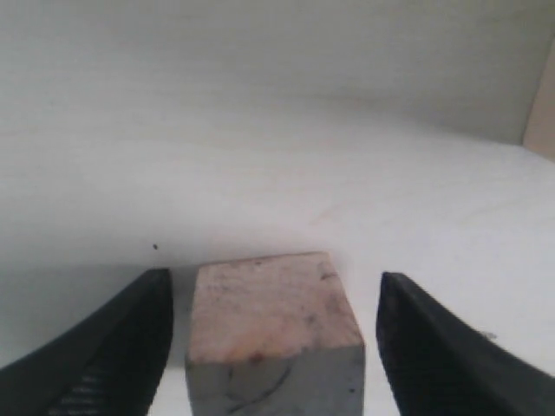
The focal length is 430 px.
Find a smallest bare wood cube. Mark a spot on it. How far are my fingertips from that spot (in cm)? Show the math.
Where the fingertips would meet: pixel (281, 302), depth ≈ 12.0 cm
Smallest bare wood cube: pixel (276, 346), depth ≈ 9.3 cm
Forward = object depth − fingertip depth = 9.3 − 12.0 = -2.7 cm
Right of the fingertips ≈ -0.2 cm
Down from the fingertips ≈ 0.2 cm
Total distance = √(forward² + right² + down²) = √((-2.7)² + (-0.2)² + 0.2²) = 2.7 cm
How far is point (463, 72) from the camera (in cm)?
11.0
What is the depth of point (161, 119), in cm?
10.8
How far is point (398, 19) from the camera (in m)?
0.10
